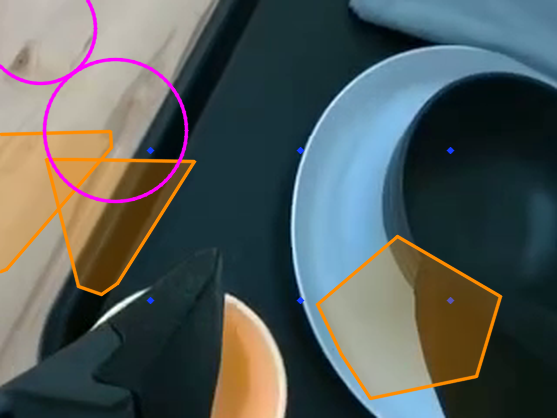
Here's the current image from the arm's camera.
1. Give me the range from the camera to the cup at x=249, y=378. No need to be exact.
28 cm
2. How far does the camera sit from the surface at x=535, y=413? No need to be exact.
7 cm
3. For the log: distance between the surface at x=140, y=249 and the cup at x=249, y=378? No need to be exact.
11 cm
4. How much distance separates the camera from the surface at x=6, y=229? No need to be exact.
33 cm
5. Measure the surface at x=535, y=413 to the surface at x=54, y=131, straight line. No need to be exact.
33 cm
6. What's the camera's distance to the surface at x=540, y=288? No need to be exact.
39 cm
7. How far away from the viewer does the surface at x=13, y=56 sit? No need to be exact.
35 cm
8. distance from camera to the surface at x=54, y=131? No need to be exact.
35 cm
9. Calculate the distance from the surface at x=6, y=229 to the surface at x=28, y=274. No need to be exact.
3 cm
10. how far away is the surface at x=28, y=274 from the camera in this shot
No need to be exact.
32 cm
